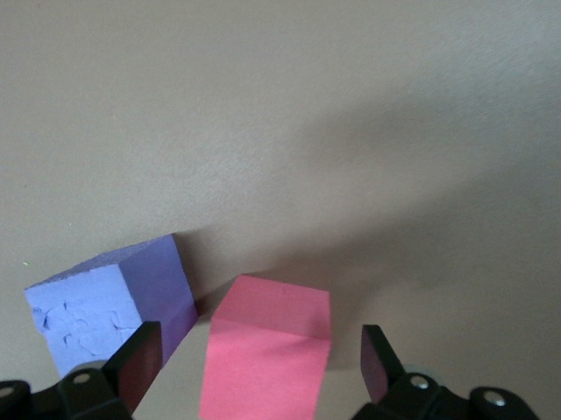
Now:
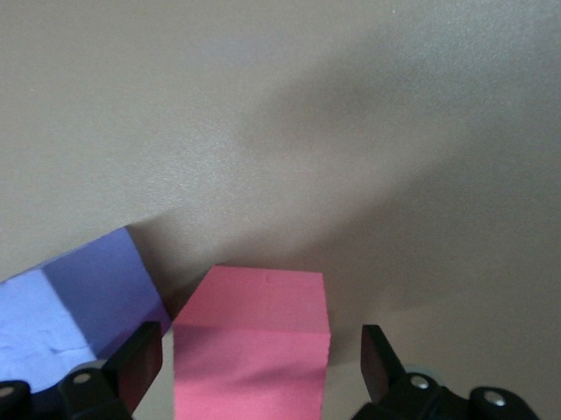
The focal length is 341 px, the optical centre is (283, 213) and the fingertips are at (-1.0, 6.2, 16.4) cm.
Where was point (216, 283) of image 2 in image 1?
[242, 290]
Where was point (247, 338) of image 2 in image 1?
[265, 337]
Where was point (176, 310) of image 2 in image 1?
[208, 308]
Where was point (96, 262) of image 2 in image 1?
[152, 261]
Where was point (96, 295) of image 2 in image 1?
[150, 288]
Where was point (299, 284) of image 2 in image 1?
[309, 298]
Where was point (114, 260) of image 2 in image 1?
[163, 261]
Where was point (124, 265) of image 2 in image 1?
[169, 266]
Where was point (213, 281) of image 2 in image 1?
[239, 288]
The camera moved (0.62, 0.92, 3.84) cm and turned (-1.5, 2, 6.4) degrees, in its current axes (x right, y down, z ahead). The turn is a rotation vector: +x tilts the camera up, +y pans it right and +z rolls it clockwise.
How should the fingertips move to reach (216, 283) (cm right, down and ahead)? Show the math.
Match in image 1: (242, 290)
Lens distortion: small
With the camera's turn undone = (242, 290) rotated by (1.5, -2, -6.4) degrees = (239, 286)
Disparity in x = 239 − 216 = 23 px
Pixels from centre = 239 − 283 = -44 px
Depth = (focal length × move right − pixels from centre × move ahead) / disparity = (341 × 0.62 − (-44) × 3.84) / 23 = (211.42 − (-168.96)) / 23 = 380.38 / 23 = 16.5 cm
Right of the camera = (x − centre x) × depth / focal length = (216 − 283) × 16.5 / 341 = -3.2 cm
Down from the camera = (y − centre y) × depth / focal length = (283 − 213) × 16.5 / 341 = 3.4 cm
Offset = (right, down, depth) − fingertips = (-3.2, 3.4, 16.5) − (-1.0, 6.2, 16.4) = (-2.2, -2.8, 0.1) cm
Would closing now pinch that exact spot? no
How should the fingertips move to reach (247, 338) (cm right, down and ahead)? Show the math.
Match in image 1: (265, 337)
Lens distortion: small
With the camera's turn undone = (265, 337) rotated by (1.5, -2, -6.4) degrees = (267, 329)
Disparity in x = 267 − 247 = 20 px
Pixels from centre = 267 − 283 = -16 px
Depth = (focal length × move right − pixels from centre × move ahead) / disparity = (341 × 0.62 − (-16) × 3.84) / 20 = (211.42 − (-61.44)) / 20 = 272.86 / 20 = 13.6 cm
Right of the camera = (x − centre x) × depth / focal length = (247 − 283) × 13.6 / 341 = -1.4 cm
Down from the camera = (y − centre y) × depth / focal length = (338 − 213) × 13.6 / 341 = 5.0 cm
Offset = (right, down, depth) − fingertips = (-1.4, 5.0, 13.6) − (-1.0, 6.2, 16.4) = (-0.4, -1.2, -2.8) cm
Would closing now pinch that exact spot? maybe
